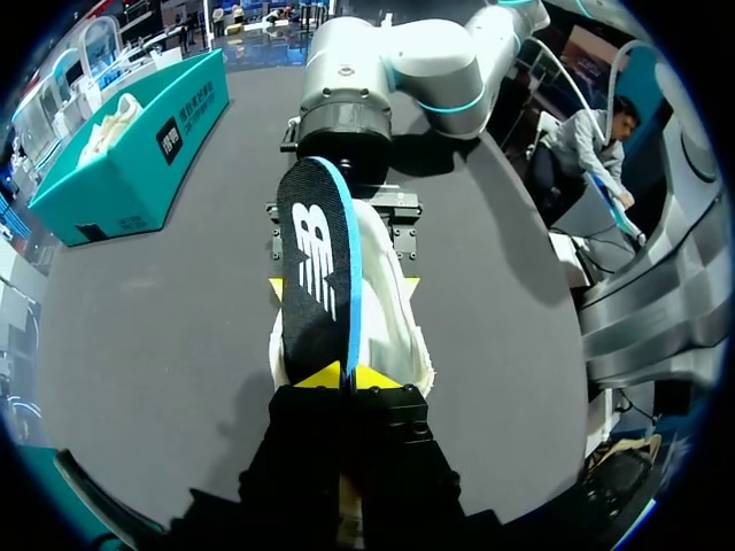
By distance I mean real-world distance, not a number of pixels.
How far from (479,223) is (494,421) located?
0.261 meters

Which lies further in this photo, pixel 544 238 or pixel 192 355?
pixel 544 238

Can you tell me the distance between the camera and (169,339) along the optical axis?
0.191 m

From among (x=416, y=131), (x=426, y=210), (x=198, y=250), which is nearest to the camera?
(x=198, y=250)

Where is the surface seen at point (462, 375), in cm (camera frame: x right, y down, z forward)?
(10.6, 10.4, 22.0)

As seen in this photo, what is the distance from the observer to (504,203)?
0.343m

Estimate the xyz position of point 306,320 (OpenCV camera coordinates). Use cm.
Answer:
(-2.8, 2.4, 12.3)

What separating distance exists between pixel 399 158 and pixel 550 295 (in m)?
0.315

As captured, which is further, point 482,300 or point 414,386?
point 482,300

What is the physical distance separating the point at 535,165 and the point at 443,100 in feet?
4.216

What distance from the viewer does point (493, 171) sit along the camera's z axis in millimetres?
380

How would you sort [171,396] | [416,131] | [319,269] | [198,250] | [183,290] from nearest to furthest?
1. [319,269]
2. [171,396]
3. [183,290]
4. [198,250]
5. [416,131]

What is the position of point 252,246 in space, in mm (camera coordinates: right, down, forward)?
(-119, -32, 249)

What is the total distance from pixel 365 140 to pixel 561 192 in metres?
1.550

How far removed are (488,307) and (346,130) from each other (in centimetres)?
24.1

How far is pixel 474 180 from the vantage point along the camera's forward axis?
1.161 feet

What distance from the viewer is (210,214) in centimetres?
25.9

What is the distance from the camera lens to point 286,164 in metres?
0.309

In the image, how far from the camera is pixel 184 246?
0.776 ft

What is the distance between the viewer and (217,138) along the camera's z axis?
0.325 m

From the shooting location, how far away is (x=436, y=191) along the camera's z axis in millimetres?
325

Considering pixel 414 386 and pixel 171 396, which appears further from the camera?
pixel 171 396

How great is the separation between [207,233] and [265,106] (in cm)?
32.7
